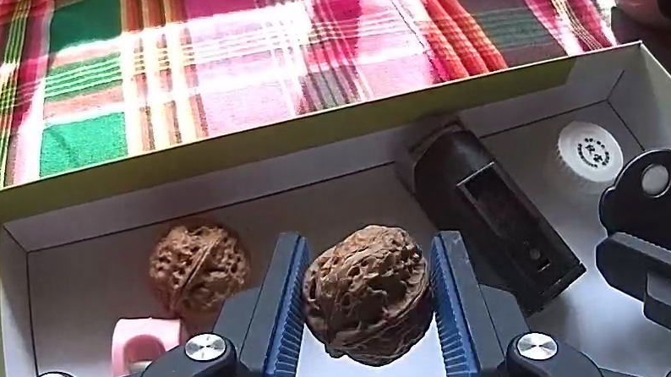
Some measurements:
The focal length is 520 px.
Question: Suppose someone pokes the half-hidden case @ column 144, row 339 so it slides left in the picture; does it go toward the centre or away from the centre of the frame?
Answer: Away from the centre.

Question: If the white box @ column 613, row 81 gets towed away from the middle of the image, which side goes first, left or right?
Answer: Right.

